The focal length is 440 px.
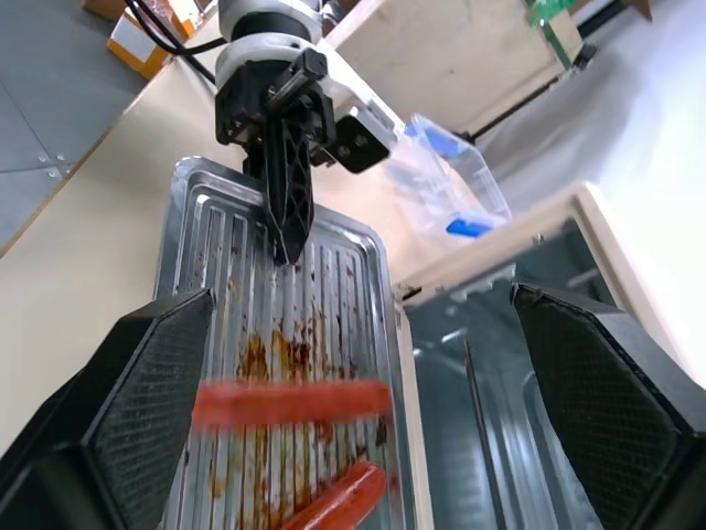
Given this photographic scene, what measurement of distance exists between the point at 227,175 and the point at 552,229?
21.8cm

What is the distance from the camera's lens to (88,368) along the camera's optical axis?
0.210 ft

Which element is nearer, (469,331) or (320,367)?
(320,367)

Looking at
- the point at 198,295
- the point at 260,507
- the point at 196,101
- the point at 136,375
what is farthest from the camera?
the point at 196,101

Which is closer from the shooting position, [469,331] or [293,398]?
[293,398]

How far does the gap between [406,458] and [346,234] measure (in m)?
0.150

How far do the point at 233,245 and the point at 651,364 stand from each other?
0.655 feet

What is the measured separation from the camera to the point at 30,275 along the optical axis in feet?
0.624

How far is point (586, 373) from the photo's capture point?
0.072 metres

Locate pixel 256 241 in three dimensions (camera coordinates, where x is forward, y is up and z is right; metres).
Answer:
(0.243, 0.013, -0.050)

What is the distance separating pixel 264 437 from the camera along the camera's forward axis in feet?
0.700

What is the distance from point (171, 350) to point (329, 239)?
0.717 ft

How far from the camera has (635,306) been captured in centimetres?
23.3

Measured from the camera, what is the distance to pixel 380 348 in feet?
0.959

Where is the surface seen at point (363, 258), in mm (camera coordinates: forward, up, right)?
(311, 5, 12)

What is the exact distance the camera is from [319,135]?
247 mm

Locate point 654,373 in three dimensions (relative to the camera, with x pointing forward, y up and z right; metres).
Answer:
(0.061, -0.015, 0.044)

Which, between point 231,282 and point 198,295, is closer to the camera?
point 198,295

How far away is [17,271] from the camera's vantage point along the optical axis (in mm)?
187

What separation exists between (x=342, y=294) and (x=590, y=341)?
0.218 metres

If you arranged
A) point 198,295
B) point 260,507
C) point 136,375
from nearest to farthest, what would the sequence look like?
point 136,375, point 198,295, point 260,507

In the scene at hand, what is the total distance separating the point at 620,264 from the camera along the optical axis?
0.810ft

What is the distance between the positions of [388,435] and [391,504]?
0.037 metres
